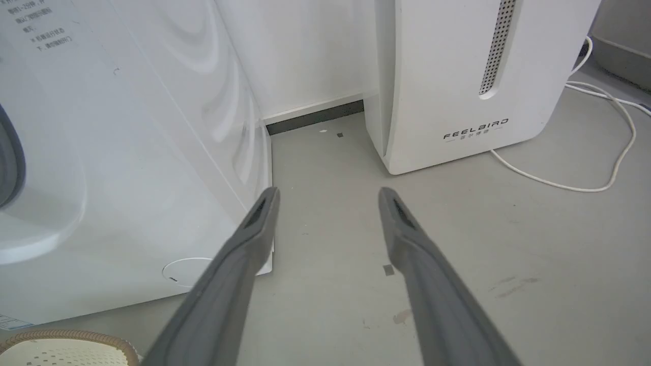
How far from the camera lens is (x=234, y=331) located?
0.210 feet

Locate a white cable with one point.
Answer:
(618, 164)

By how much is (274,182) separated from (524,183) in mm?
598

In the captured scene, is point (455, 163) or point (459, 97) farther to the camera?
point (455, 163)

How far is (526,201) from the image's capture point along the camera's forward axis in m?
0.50

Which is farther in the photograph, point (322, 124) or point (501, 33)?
point (322, 124)

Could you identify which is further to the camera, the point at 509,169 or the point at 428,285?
the point at 509,169

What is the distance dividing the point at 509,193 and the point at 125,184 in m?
0.66

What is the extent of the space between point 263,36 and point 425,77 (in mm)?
458

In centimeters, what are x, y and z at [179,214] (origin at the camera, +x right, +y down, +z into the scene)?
(-19.0, 4.4, 32.6)

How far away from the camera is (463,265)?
0.44 meters

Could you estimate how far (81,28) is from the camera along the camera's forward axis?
177 millimetres

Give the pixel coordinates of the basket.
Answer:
[65, 334]

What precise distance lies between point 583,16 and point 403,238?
581 millimetres

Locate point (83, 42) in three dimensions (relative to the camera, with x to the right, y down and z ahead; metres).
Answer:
(-0.186, -0.107, 0.183)

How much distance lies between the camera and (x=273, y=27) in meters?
0.65

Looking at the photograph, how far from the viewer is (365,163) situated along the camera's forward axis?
0.68 m

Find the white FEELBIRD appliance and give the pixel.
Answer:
(457, 77)

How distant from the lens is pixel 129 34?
0.733ft

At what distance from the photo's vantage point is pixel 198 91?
35.5 cm
